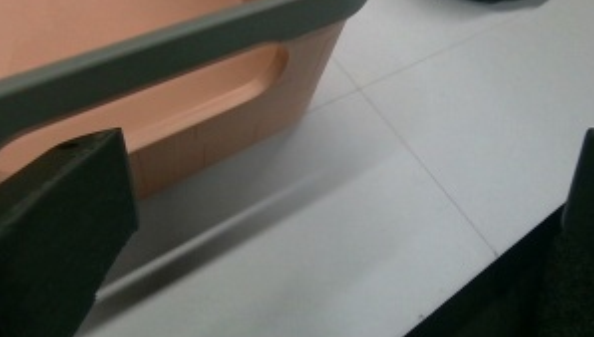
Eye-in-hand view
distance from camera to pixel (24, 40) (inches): 8.0
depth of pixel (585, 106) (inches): 9.9
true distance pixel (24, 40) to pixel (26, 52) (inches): 0.3
